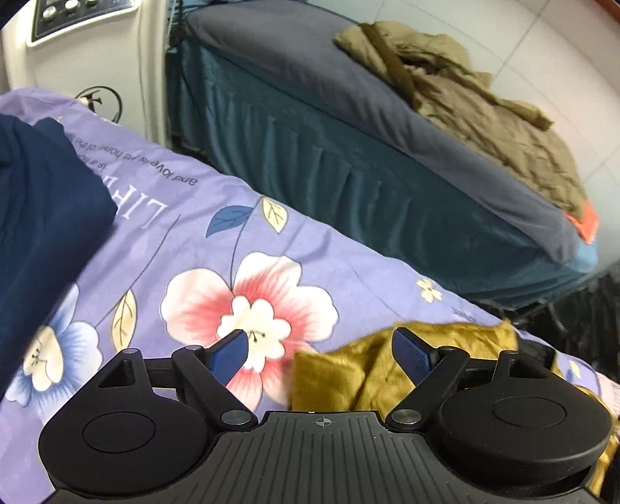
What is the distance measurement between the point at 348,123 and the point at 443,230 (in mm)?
345

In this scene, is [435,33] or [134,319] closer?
[134,319]

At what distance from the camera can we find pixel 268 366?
0.23 meters

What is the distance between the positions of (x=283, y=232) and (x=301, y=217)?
33 millimetres

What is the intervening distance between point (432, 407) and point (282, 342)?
18.8 centimetres

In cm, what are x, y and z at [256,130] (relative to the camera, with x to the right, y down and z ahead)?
(-19.2, -40.4, 80.8)

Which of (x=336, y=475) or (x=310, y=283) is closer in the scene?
(x=336, y=475)

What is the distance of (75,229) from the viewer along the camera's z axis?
0.18 metres

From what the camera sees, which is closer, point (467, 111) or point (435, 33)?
point (467, 111)

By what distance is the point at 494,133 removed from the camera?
0.51 m

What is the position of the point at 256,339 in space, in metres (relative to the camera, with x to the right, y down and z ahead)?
(-0.053, 0.065, 0.234)

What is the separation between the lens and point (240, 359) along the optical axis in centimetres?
12.9

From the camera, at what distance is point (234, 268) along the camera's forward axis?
0.26 m

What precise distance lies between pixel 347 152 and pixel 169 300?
595mm

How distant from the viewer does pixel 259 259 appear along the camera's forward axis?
27.2 cm

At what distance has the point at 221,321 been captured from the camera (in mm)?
231

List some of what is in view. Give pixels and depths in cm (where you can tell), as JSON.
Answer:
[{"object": "tan jacket", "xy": [484, 113], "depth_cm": 51.6}, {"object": "purple flower-print sheet", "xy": [186, 240], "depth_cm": 25.5}, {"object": "gold satin garment", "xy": [372, 368]}, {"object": "folded navy garment", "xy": [43, 217]}]

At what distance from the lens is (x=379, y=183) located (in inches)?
27.56
